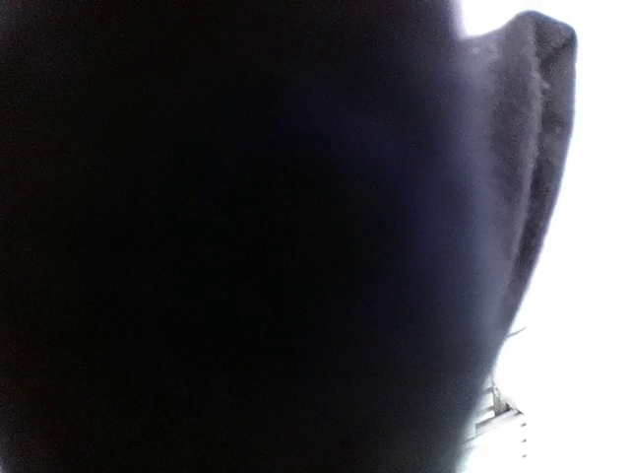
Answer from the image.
the spot at 496,443 depth (from camera) ... 354 mm
the spot at 508,432 depth value ... 356 mm
measured distance the spot at 523,433 to the spot at 514,426 ... 23 mm
the spot at 514,426 distance from lens ... 357 mm
the spot at 523,433 distance from lens ... 355 mm
real distance the spot at 521,455 to the spot at 496,443 ... 61 mm
the spot at 521,455 distance to camera ... 351 mm
